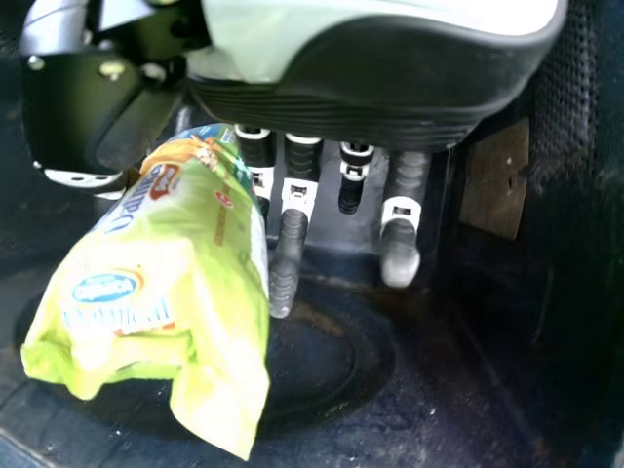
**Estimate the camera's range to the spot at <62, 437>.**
approximately 3.0 inches

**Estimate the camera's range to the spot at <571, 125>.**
approximately 4.0 inches

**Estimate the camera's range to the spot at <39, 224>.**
approximately 8.1 inches

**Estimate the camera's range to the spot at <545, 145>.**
approximately 4.8 inches

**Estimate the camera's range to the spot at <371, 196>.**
approximately 13.1 inches

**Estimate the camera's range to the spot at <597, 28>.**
approximately 3.2 inches

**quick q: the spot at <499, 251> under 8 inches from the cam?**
yep

